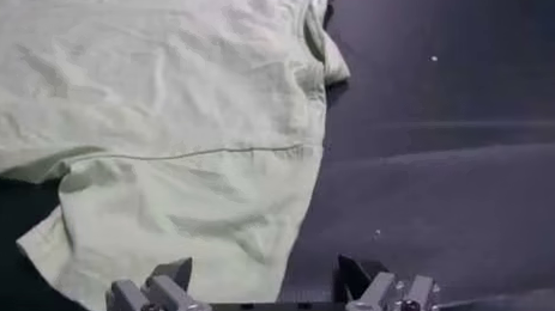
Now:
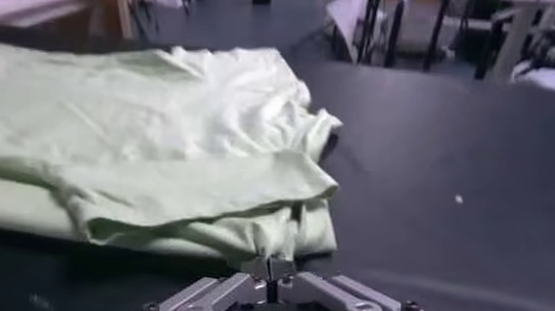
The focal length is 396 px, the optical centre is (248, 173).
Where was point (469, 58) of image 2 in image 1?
out of view
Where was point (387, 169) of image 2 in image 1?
[371, 46]
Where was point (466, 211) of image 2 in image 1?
[440, 67]
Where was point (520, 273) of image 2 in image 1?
[486, 104]
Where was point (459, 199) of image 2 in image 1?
[433, 59]
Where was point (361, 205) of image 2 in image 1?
[356, 78]
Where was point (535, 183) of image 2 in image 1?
[493, 35]
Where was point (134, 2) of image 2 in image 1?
out of view
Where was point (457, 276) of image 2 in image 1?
[439, 116]
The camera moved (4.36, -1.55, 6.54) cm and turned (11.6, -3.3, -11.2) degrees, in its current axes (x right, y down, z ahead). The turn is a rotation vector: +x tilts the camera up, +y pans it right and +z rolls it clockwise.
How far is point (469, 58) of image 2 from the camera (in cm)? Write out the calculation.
Match in image 1: out of view, so can't triangulate
Depth ≈ 330.9 cm
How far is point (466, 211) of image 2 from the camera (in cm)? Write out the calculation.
Match in image 1: (440, 67)
Lens distortion: small
Corrected for the turn = (440, 67) rotated by (-11.6, 3.3, 11.2) degrees = (473, 188)
Shift in y = 188 - 211 = -23 px
Pixels from centre = 188 - 173 = 15 px
Depth = (focal length × move down - pixels from centre × move ahead) / shift = (396 × (-1.55) - 15 × 6.54) / (-23) = (-613.8 - 98.1) / (-23) = -711.9 / (-23) = 31.0 cm
